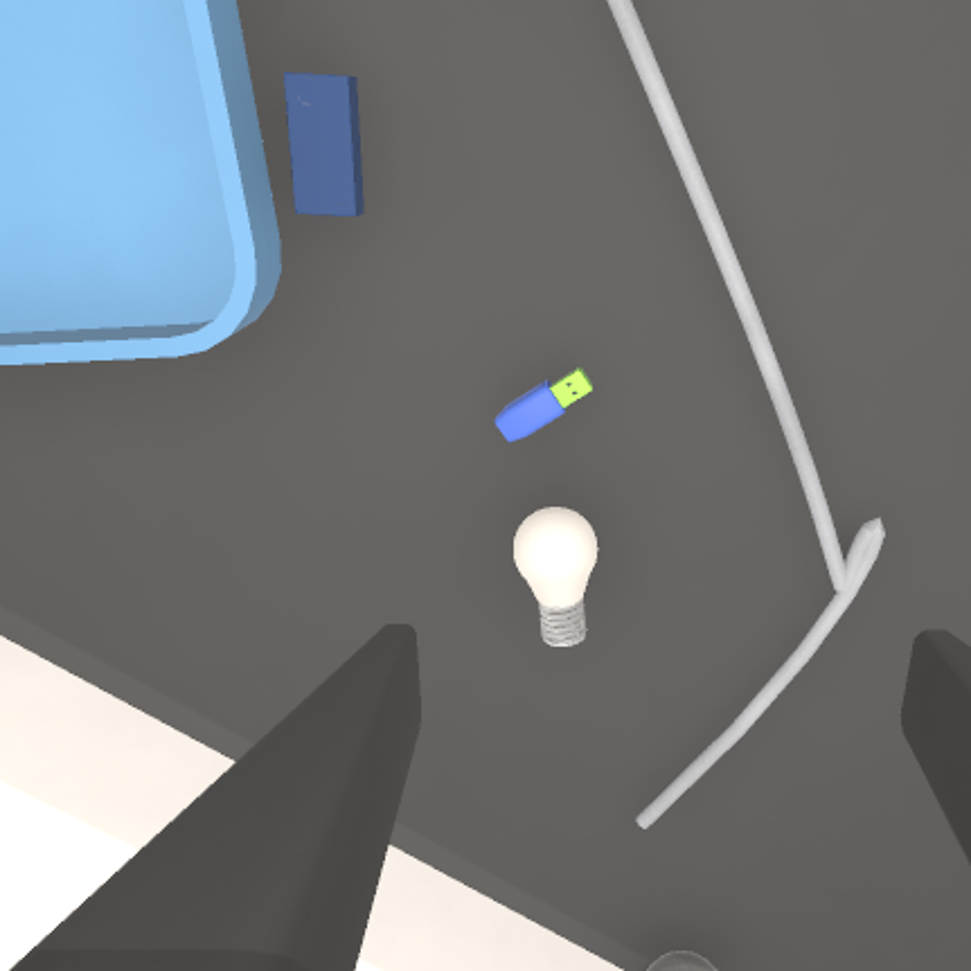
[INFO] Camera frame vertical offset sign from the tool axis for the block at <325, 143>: Up.
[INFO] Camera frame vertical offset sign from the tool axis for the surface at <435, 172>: Up.
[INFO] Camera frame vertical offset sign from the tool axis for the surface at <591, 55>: Up.
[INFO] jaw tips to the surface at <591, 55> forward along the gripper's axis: 21.7 centimeters.
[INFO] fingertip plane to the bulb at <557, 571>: 19.0 centimeters.
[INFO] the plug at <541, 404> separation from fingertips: 21.2 centimeters.
